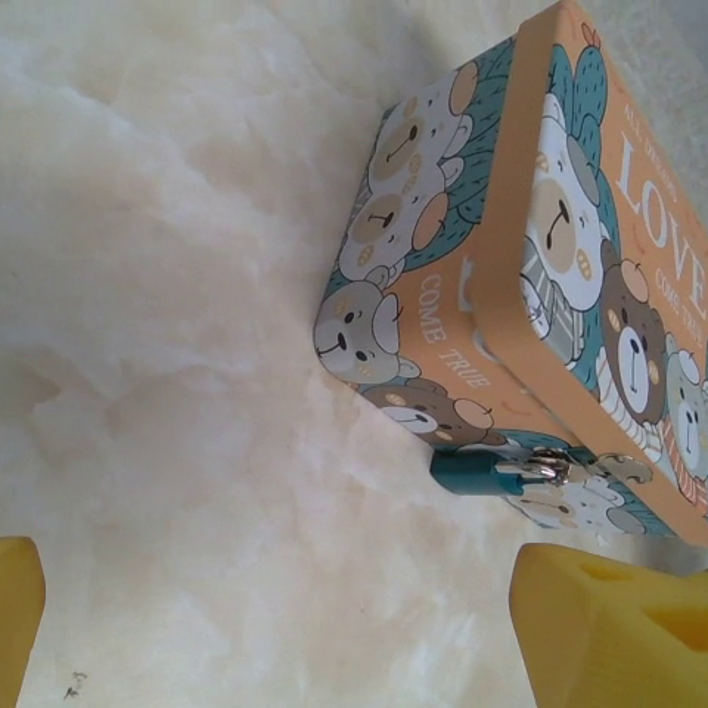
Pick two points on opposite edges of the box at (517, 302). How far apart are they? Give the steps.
True span ~ 18.9 cm
Edges: (405, 99), (646, 533)
Apparent span = sqrt((646 - 405)**2 + (533 - 99)**2) = 496 px
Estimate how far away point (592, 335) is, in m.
0.153
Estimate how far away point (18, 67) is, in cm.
13.9
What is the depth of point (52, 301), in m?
0.137
